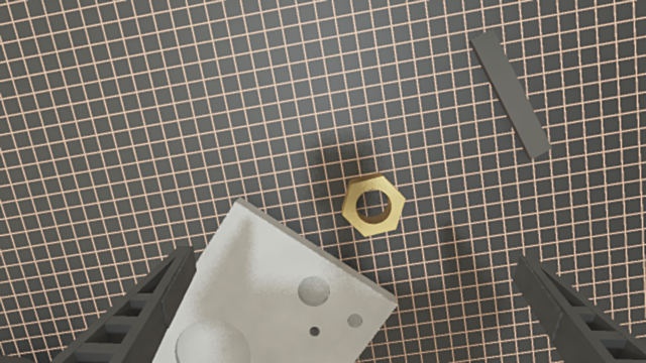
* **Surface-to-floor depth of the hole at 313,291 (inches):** 0.2
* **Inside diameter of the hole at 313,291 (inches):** 0.8
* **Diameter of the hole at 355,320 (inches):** 0.4
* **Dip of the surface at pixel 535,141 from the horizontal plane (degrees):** 0
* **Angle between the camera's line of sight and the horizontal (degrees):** 80
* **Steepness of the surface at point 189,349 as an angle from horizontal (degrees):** 0
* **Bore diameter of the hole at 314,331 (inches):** 0.3
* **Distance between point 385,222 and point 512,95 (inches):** 4.1
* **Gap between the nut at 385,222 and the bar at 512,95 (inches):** 3.0
